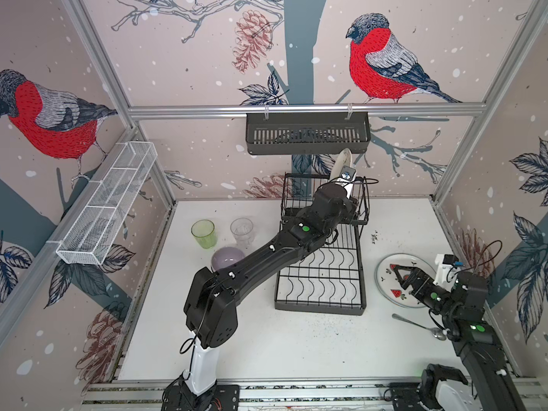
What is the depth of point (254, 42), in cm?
82.4
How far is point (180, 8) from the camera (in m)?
0.758
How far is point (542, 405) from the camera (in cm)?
74.1
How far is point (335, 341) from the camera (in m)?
0.852
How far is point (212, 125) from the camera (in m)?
1.020
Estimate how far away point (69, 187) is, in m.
0.730
